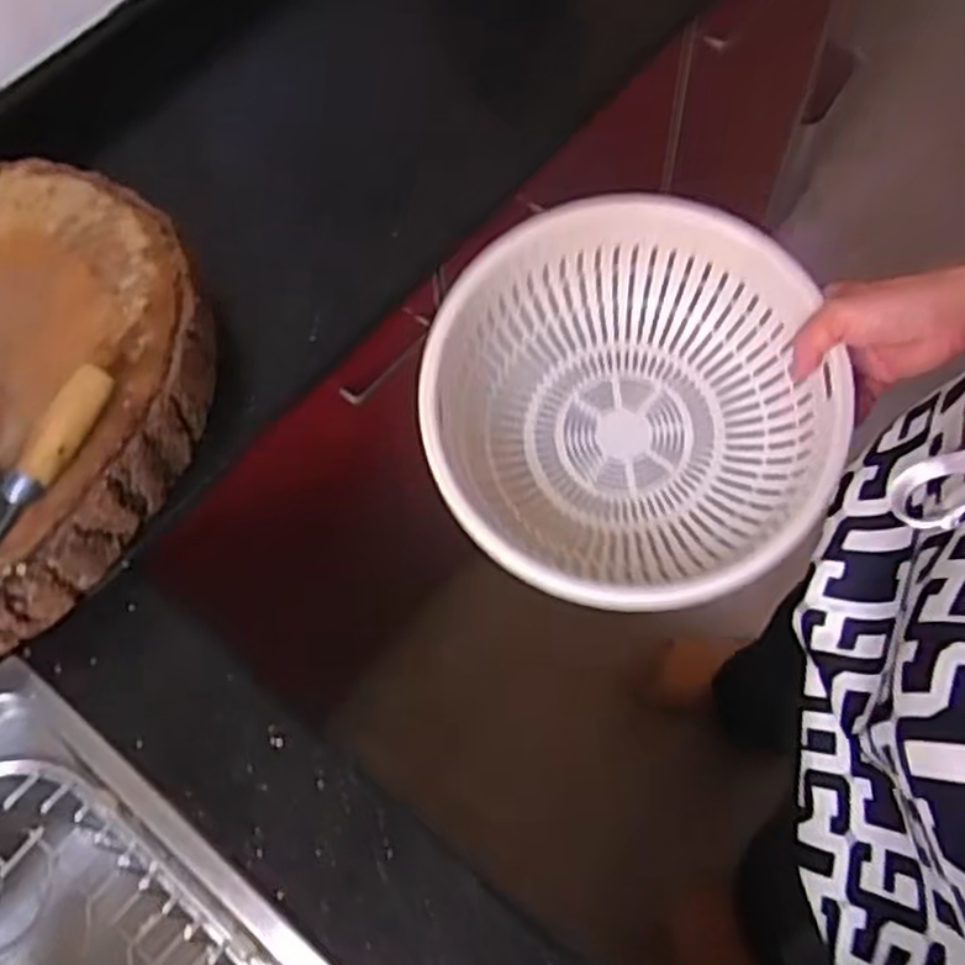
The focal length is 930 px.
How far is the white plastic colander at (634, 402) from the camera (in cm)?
63.3
